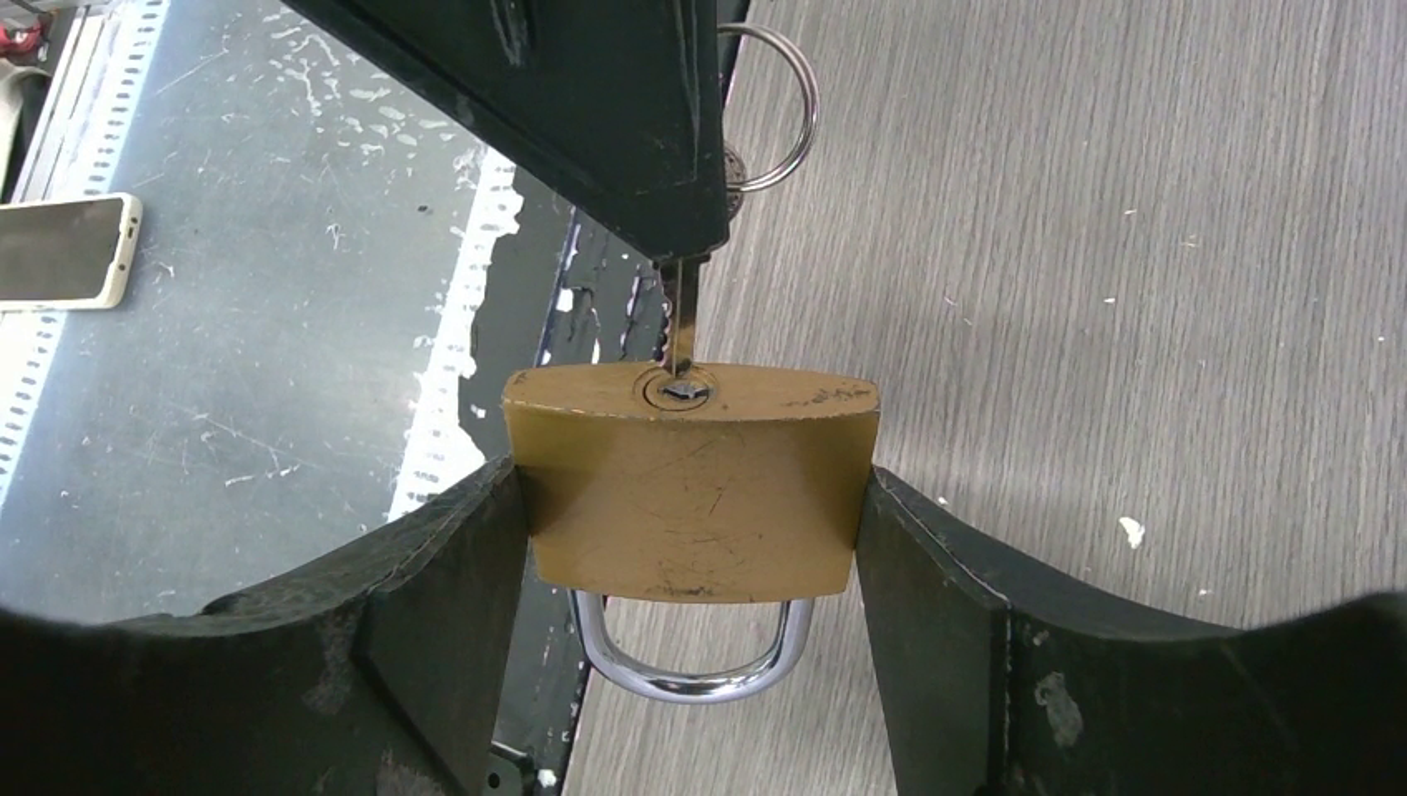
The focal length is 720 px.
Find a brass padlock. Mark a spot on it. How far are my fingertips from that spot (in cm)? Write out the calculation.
Where the fingertips would meet: pixel (692, 481), depth ~ 14.9 cm
Brass padlock: pixel (696, 476), depth ~ 12.9 cm
Ahead = object depth - fingertip depth = 12.9 - 14.9 = -2.0 cm
Right of the fingertips ~ 0.1 cm
Down from the fingertips ~ -0.3 cm
Total distance = sqrt(ahead**2 + right**2 + down**2) = sqrt((-2.0)**2 + 0.1**2 + (-0.3)**2) = 2.0 cm
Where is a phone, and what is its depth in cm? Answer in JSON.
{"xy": [65, 239], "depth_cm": 49.4}
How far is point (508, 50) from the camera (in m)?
0.084
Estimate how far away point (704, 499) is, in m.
0.133
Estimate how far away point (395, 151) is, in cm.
40.7
